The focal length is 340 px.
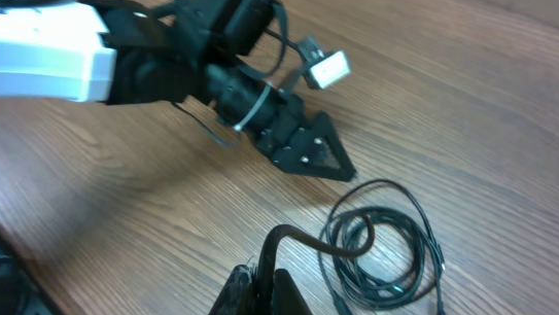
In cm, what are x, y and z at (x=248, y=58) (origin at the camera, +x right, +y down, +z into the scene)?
(-5.1, -16.5, 55.5)

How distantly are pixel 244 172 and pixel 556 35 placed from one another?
0.487 metres

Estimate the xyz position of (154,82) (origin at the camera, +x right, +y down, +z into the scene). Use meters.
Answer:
(-0.101, -0.061, 0.269)

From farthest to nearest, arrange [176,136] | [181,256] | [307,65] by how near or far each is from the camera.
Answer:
[176,136] → [181,256] → [307,65]

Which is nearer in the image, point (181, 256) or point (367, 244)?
point (367, 244)

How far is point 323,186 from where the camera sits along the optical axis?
0.458 meters

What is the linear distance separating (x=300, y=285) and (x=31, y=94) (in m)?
0.344

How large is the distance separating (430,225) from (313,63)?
0.251 meters

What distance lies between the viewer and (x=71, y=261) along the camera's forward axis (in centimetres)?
47.5

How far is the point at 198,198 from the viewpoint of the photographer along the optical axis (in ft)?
1.574

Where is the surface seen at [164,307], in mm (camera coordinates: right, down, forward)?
(-152, 198, 432)

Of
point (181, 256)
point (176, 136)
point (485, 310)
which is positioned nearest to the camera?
point (485, 310)

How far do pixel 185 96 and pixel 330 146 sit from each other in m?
0.145

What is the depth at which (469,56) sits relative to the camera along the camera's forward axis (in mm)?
496

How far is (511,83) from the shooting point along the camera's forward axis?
470mm

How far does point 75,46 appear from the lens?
218 millimetres

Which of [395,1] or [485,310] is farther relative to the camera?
[395,1]

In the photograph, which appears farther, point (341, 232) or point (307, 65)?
point (341, 232)

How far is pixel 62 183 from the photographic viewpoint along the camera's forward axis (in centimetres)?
52.4

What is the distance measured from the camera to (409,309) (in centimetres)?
39.0

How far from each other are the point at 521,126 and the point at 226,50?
399 millimetres

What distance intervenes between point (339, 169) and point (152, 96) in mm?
188

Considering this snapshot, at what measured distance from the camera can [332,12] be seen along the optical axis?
56.3 centimetres
